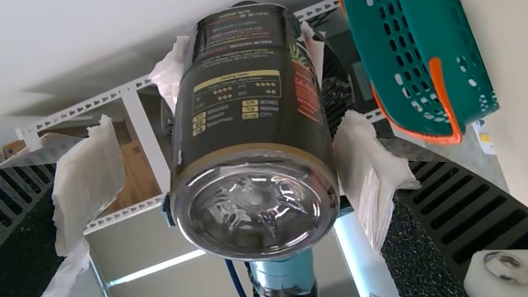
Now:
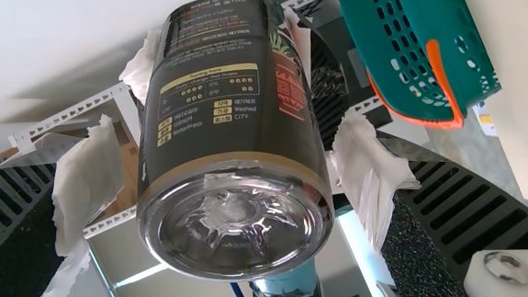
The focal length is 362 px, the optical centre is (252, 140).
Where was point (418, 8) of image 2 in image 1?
[423, 27]
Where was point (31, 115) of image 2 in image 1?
[39, 109]
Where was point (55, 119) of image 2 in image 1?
[63, 114]
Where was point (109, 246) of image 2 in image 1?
[105, 245]
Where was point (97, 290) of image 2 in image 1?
[92, 289]
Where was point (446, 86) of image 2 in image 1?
[447, 103]
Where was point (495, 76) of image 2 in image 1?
[494, 96]
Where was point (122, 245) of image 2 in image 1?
[118, 244]
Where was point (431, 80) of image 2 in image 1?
[432, 96]
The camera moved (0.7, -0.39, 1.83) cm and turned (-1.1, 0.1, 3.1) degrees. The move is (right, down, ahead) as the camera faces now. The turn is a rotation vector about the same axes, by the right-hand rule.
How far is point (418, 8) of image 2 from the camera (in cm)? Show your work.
Match in image 1: (423, 27)
Lens distortion: small
Corrected for the turn = (423, 27) rotated by (1.1, -0.1, -3.1) degrees = (417, 10)
Shift in y = 10 - 8 = 2 px, too small to triangulate
Estimated depth ≈ 44.3 cm
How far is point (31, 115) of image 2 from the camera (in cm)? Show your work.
Match in image 1: (39, 109)
Lens distortion: small
Corrected for the turn = (39, 109) rotated by (1.1, -0.1, -3.1) degrees = (36, 114)
Shift in x = 36 - 31 = 5 px, too small to triangulate
Estimated depth ≈ 141.0 cm
